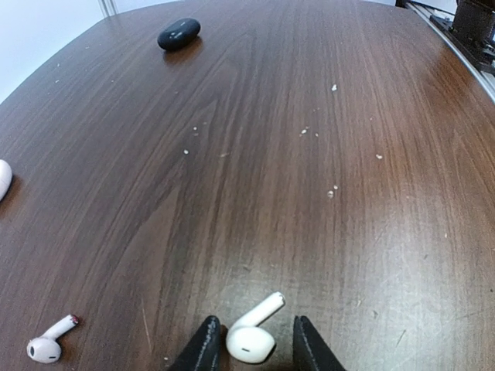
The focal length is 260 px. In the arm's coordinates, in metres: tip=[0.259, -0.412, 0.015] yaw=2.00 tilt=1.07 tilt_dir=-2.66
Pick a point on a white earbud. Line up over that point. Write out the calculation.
White earbud: pixel (250, 344)
Going straight down, the gripper lands at: (257, 328)
Error right in the image ≈ -0.002 m
Error up in the image ≈ -0.007 m
Image right, in the arm's axes = (cos(yaw), sin(yaw)) = (cos(2.00), sin(2.00)) = (-0.416, 0.909)
Image up, in the arm's axes = (-sin(yaw), cos(yaw)) = (-0.909, -0.416)
Move = error right * image right + error up * image up = -0.002 * (-0.416, 0.909) + (-0.007) * (-0.909, -0.416) = (0.007, 0.001) m
New position = tip + move = (0.259, -0.412) + (0.007, 0.001) = (0.266, -0.411) m
Length of the move = sqrt(0.007^2 + 0.001^2) = 0.007 m
Already lined up (within 0.02 m)? 0.007 < 0.02, so yes
